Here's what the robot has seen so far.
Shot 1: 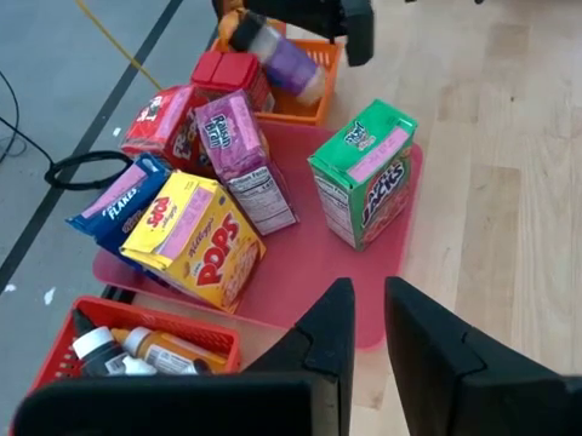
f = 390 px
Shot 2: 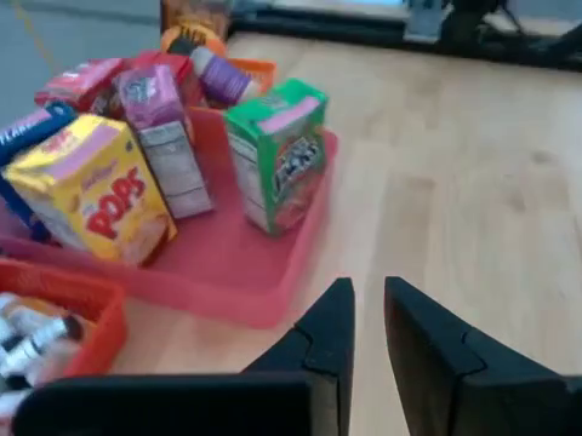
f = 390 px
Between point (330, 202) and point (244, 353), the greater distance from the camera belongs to point (330, 202).
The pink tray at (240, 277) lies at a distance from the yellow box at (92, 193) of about 13.1 centimetres.
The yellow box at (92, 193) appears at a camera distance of 28.1 centimetres.
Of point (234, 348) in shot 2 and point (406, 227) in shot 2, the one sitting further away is point (406, 227) in shot 2.
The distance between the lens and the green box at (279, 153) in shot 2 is 30.1 centimetres.
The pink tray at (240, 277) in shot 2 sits 34.5 centimetres from the camera.
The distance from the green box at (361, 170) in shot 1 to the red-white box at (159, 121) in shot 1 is 16.8 centimetres.
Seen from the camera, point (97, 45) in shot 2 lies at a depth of 248.9 centimetres.
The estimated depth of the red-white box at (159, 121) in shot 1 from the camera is 32.3 centimetres.
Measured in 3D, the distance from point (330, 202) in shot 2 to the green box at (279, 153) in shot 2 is 11.3 centimetres.
